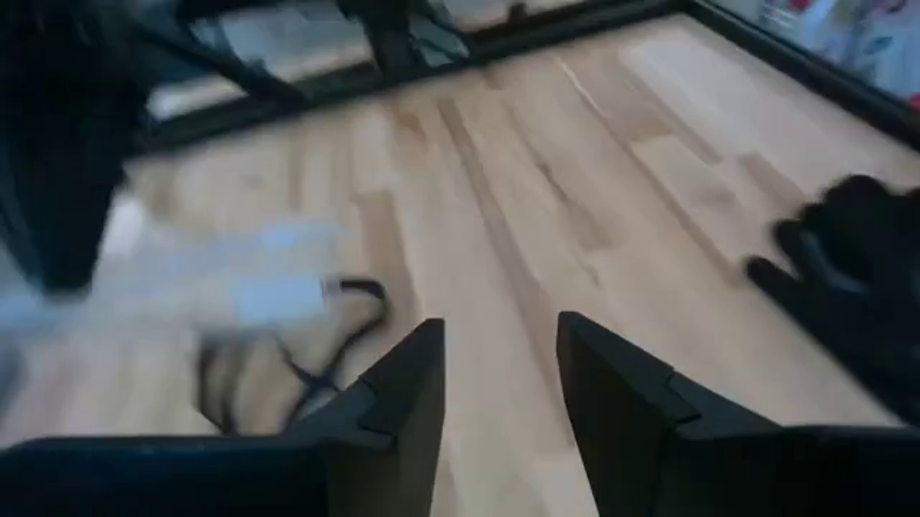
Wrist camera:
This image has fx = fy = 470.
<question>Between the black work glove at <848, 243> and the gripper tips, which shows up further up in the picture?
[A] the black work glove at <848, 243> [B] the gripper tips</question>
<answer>[A] the black work glove at <848, 243></answer>
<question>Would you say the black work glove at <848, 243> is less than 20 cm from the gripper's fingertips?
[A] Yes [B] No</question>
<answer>[B] No</answer>
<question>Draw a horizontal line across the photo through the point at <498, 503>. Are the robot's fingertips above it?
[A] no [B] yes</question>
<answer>[B] yes</answer>
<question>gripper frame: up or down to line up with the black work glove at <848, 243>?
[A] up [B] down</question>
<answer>[B] down</answer>
